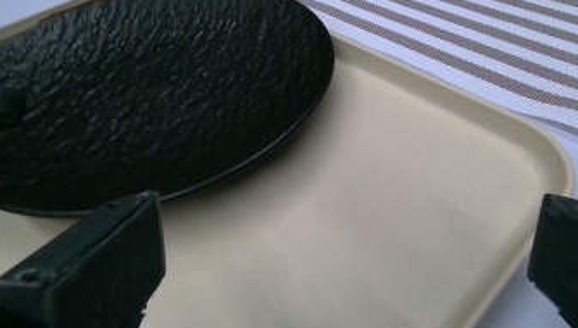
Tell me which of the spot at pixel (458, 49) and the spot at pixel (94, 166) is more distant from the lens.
The spot at pixel (458, 49) lies farther out.

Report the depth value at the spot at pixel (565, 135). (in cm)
About 17.8 cm.

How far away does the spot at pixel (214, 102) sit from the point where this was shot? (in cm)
21.3 cm or so.

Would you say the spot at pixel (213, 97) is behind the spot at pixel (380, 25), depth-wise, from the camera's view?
No

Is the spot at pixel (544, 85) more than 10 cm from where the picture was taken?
Yes

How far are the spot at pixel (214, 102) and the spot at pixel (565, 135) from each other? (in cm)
18.2 cm

